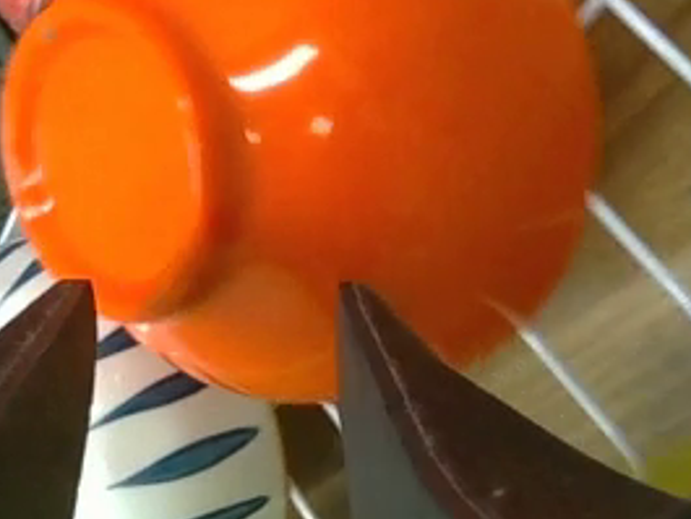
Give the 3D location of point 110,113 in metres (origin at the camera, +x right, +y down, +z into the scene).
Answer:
(-0.035, -0.022, 0.151)

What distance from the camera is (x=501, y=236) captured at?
0.156 m

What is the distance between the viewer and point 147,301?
0.493 feet

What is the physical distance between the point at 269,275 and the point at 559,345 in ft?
0.353

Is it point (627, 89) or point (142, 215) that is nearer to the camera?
point (142, 215)

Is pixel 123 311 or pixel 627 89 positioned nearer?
pixel 123 311

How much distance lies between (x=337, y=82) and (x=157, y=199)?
31 mm

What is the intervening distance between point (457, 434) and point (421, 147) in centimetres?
6.3

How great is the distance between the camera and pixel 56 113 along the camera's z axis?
0.160 m

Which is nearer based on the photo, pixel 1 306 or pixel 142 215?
pixel 142 215

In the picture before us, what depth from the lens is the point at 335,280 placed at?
0.150 meters

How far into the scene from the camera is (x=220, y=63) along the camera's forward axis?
14.3 cm

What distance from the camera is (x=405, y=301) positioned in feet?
0.505

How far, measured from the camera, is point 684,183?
0.209 meters

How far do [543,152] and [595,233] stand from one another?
73 mm

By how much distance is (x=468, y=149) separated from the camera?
5.86 inches

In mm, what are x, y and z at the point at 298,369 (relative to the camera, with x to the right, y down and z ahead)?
(-8, 17, 160)

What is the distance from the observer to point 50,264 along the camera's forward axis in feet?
0.549

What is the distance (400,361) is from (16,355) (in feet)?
0.135

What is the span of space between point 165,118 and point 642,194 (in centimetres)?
11.3

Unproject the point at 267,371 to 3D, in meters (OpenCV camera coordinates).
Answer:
(-0.012, 0.017, 0.161)
